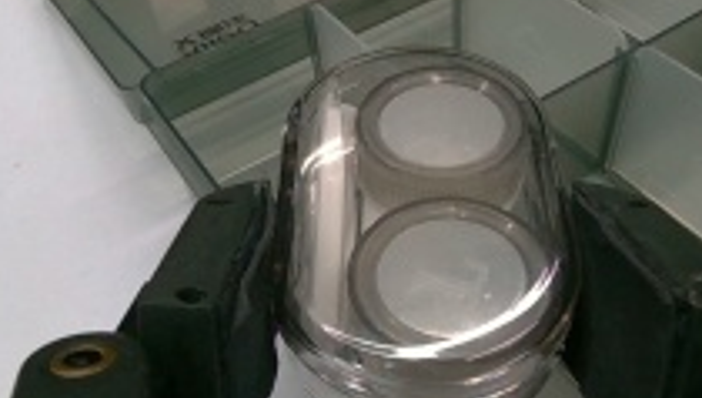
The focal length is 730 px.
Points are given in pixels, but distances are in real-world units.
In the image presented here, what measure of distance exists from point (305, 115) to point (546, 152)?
0.111ft

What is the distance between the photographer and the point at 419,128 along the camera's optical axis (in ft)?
0.325

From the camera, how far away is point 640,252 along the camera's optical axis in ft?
0.271

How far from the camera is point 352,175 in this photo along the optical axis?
9.5 cm

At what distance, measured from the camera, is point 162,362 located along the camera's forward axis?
7.4cm

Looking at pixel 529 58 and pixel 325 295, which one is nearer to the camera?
pixel 325 295

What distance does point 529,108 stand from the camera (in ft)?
0.338

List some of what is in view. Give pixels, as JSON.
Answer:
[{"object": "clear capsule", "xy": [426, 259]}]

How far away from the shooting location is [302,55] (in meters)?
0.201

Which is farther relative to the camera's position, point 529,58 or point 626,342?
point 529,58

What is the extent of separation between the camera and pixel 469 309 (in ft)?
0.269

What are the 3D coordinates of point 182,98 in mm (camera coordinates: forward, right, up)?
(188, -43, 25)

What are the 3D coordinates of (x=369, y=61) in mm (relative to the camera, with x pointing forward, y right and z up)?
(108, 3, 20)

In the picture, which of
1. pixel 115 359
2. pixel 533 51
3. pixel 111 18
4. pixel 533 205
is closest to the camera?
pixel 115 359

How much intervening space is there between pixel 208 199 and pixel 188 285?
0.026 m

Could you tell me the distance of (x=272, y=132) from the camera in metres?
0.216

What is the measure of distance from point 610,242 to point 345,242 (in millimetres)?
32
